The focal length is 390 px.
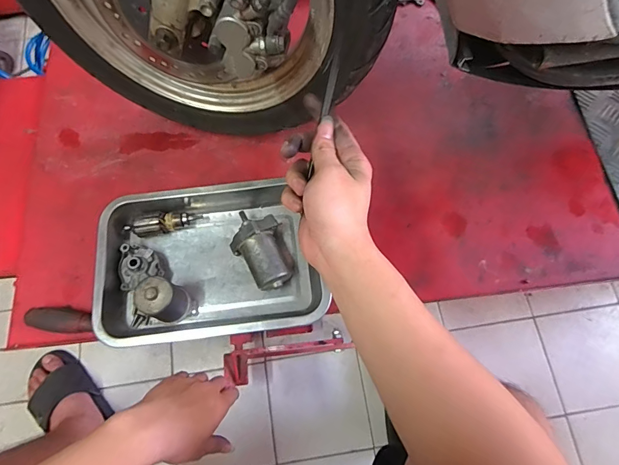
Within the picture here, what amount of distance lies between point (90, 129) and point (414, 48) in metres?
0.58

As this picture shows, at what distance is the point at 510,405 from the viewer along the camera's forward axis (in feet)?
0.87

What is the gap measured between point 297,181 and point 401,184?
0.955 feet

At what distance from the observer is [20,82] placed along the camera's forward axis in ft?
2.24

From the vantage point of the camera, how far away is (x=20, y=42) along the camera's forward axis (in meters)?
1.14

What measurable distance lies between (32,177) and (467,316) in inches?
33.84

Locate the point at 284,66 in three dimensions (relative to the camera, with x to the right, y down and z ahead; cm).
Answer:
(-3.3, -21.9, 51.1)

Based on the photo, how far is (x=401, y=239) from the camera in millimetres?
573

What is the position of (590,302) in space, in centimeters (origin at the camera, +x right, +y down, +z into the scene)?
(60.3, 15.1, 82.9)

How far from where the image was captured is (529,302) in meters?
0.84

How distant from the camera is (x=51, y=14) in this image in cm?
46.2

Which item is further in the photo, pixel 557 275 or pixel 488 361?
pixel 488 361

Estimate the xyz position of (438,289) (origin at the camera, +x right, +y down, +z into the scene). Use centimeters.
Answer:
(17.9, 7.9, 53.4)

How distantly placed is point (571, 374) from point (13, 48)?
1.66 meters

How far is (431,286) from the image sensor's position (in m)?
0.54

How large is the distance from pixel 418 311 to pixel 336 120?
18.4cm

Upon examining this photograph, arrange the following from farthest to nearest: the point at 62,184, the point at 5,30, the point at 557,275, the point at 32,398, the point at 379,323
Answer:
1. the point at 5,30
2. the point at 32,398
3. the point at 62,184
4. the point at 557,275
5. the point at 379,323

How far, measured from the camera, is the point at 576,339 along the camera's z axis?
0.81m

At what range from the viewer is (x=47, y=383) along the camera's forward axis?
784mm

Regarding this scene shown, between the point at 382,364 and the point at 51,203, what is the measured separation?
571mm

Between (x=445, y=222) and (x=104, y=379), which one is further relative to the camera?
(x=104, y=379)

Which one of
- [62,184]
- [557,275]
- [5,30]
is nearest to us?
[557,275]

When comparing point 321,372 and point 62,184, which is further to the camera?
point 321,372
